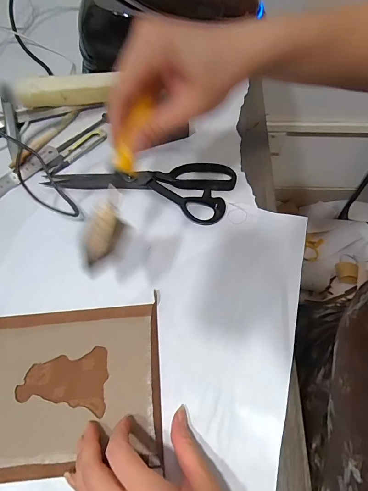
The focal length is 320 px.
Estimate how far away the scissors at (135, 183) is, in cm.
42.3
